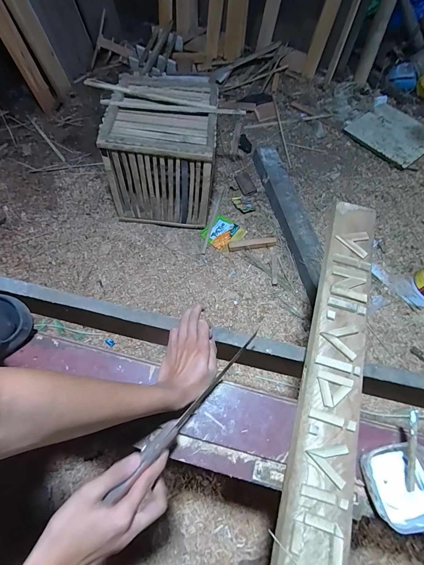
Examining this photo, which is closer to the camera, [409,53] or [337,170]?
[337,170]

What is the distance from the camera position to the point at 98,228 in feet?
4.276

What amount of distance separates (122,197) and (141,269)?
12.58 inches

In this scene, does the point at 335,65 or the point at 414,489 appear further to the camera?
the point at 335,65

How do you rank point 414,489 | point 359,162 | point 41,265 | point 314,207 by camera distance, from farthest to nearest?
1. point 359,162
2. point 314,207
3. point 41,265
4. point 414,489

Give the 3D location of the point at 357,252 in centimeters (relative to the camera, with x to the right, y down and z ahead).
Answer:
(28.4, -6.0, 56.9)

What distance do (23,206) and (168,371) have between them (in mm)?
1337

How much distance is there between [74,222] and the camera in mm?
1330

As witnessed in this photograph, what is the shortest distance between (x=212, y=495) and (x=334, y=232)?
0.741m

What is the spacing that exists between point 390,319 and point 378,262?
0.261m

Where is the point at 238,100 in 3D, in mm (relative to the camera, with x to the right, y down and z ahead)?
(171, -1183, 1880)

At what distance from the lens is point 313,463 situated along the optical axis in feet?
1.320

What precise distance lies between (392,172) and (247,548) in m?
1.772

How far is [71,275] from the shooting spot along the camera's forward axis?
1.214 meters

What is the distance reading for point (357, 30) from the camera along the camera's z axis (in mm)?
1793

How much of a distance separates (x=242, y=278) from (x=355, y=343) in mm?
760

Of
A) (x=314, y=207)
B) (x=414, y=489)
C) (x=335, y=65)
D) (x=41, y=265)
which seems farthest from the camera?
(x=335, y=65)

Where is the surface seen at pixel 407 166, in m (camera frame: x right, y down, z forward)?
(1.052, -0.629, 1.564)

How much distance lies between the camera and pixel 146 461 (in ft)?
1.204

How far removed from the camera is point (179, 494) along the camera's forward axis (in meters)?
0.775

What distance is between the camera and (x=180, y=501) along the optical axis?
76.3 cm

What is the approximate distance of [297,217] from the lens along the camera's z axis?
1305mm

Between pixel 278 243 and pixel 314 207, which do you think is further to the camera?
pixel 314 207
